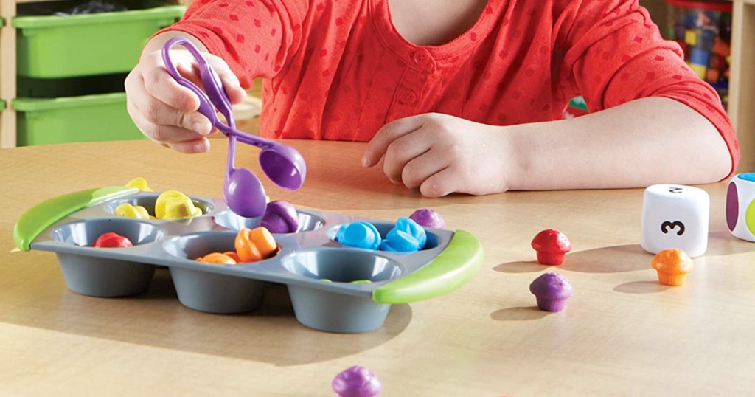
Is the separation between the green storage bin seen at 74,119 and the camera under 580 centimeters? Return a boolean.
True
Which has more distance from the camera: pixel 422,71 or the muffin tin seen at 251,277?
Pixel 422,71.
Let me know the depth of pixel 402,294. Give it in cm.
88.5 centimeters.
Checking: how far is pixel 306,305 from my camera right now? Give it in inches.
35.7 inches.
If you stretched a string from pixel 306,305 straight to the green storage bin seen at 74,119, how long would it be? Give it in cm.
157.8 centimeters.
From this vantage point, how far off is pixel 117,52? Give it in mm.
2423 millimeters.
